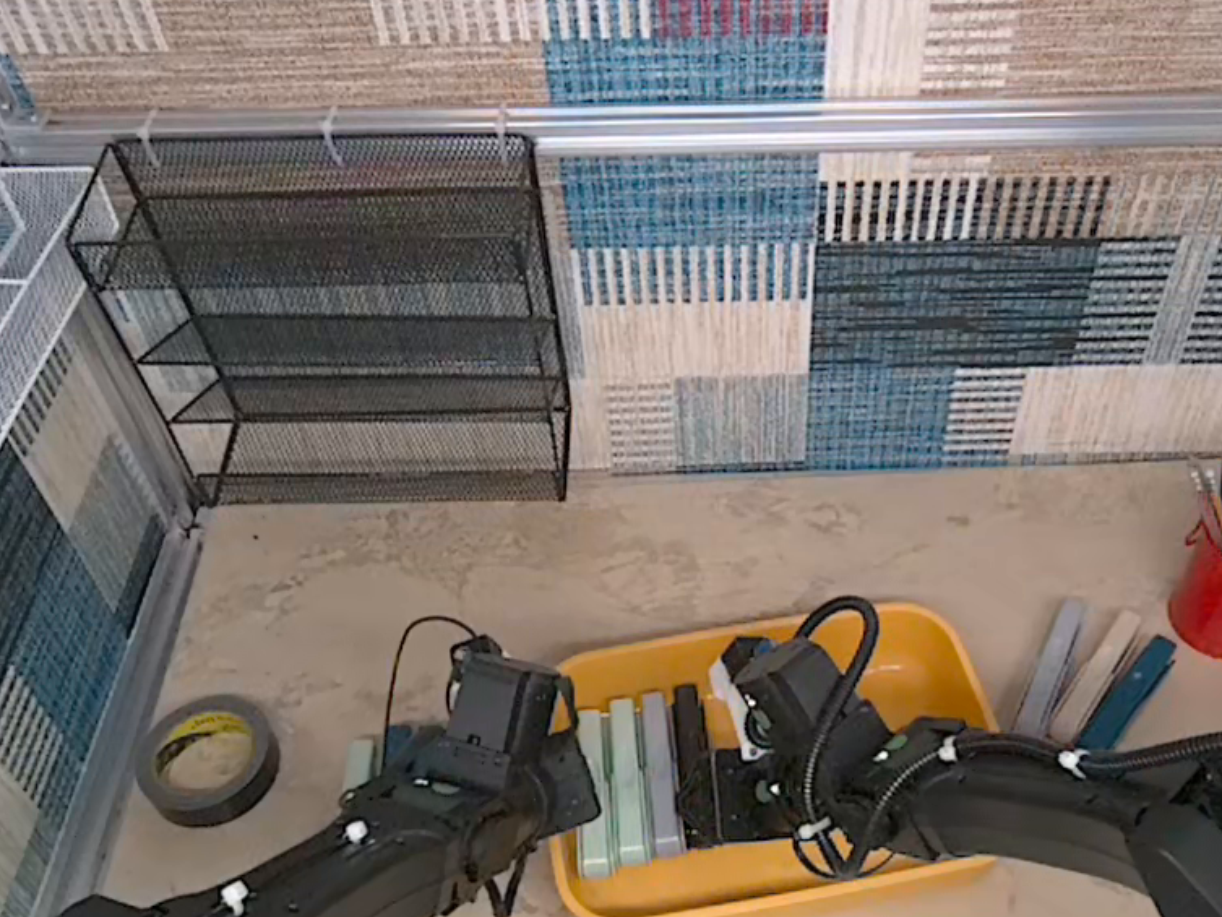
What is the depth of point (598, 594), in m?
1.149
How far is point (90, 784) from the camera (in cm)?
108.0
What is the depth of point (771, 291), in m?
1.110
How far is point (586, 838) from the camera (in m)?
0.943
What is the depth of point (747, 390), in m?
1.199
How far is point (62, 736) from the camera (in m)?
1.056
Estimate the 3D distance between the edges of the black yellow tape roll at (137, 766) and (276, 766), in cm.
11.6
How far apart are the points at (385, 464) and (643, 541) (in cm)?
28.3
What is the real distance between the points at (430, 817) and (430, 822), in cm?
0.8
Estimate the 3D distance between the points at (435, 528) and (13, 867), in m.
0.457
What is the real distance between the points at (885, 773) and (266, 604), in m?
0.671
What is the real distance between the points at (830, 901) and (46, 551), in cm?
71.4
